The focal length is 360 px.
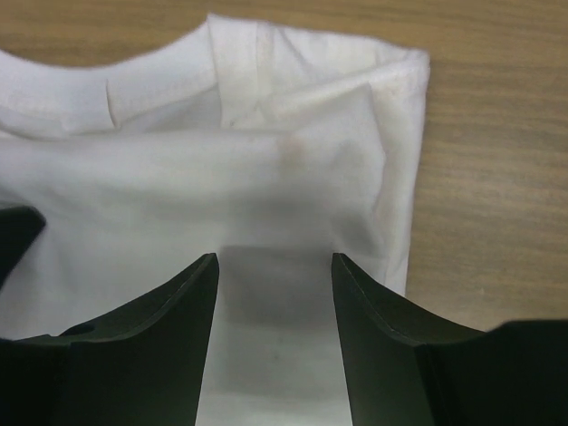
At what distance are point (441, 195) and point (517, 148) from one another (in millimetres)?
38

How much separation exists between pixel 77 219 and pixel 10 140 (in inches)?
1.81

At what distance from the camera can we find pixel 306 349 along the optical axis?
6.49 inches

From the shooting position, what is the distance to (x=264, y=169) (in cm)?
14.1

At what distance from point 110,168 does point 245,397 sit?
12.3 cm

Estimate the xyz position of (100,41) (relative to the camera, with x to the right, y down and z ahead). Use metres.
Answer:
(-0.096, -0.090, 0.185)

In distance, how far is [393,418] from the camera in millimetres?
69

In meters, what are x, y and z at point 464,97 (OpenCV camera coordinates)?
(0.081, -0.052, 0.158)

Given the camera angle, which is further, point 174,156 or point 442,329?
point 174,156

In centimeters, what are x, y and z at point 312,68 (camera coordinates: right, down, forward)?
(1.3, -6.5, 16.1)

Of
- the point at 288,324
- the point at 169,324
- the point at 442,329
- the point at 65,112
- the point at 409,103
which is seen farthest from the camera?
the point at 65,112

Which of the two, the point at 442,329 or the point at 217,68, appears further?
the point at 217,68

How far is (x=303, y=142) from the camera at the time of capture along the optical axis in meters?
0.135

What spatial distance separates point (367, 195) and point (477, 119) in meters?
0.069

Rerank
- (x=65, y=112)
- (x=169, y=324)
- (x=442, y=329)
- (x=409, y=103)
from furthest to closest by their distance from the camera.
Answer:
(x=65, y=112) → (x=409, y=103) → (x=169, y=324) → (x=442, y=329)

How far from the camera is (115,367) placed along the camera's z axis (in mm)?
63

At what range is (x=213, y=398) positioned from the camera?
174 millimetres

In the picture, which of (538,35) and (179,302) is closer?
(179,302)

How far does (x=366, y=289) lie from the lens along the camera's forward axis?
102 millimetres

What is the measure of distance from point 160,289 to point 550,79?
0.582ft

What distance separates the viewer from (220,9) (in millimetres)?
172

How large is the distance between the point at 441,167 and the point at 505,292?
0.067 meters

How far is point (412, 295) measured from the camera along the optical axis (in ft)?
0.573
